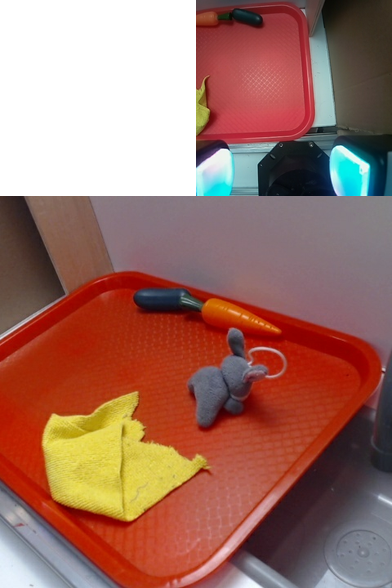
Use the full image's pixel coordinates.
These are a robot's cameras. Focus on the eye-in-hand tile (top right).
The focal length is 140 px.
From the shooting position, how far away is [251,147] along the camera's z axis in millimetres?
270

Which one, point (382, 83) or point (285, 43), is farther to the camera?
point (285, 43)

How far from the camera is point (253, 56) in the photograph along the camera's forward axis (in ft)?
0.94

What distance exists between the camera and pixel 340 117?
0.881ft

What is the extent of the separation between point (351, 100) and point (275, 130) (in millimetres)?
154

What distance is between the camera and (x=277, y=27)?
0.30 m

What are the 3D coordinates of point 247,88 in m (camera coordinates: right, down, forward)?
(-0.099, -0.021, 0.279)

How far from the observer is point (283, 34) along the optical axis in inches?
11.73

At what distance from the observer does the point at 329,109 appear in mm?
294

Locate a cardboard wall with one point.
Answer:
(370, 60)

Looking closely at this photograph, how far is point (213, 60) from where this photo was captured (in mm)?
277

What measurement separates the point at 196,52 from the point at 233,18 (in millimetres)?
115

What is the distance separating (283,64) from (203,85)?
0.570 ft

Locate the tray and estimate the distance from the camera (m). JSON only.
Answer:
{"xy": [275, 86], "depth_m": 0.285}

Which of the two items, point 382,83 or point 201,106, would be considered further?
point 201,106

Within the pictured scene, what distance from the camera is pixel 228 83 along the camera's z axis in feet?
0.91

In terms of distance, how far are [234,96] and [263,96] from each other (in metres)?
0.06

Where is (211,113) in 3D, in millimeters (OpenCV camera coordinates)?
(-175, 33, 266)
